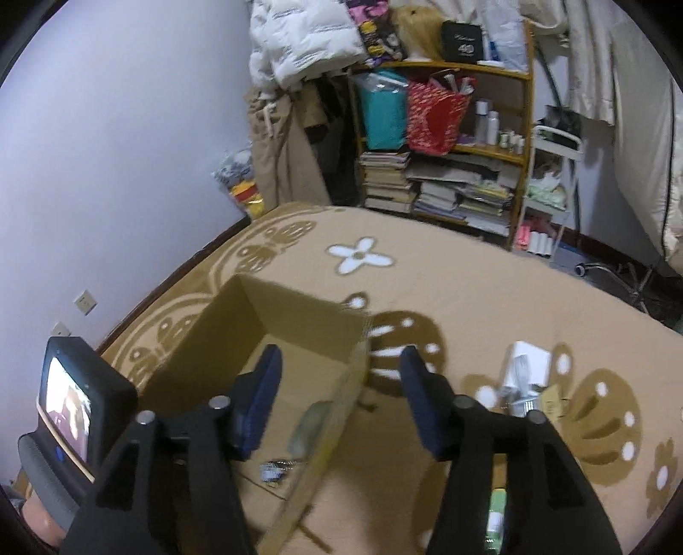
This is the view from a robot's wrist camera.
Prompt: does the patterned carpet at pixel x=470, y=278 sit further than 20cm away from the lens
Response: Yep.

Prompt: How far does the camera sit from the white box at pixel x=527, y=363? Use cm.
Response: Close to 22.3cm.

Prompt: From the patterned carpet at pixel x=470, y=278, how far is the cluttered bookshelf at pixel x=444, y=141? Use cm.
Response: 64.7cm or so.

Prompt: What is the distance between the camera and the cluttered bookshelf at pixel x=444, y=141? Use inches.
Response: About 29.8in from the camera.

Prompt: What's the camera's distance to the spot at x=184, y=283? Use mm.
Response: I'd estimate 467mm.

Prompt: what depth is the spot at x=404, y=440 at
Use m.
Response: Its depth is about 0.220m.

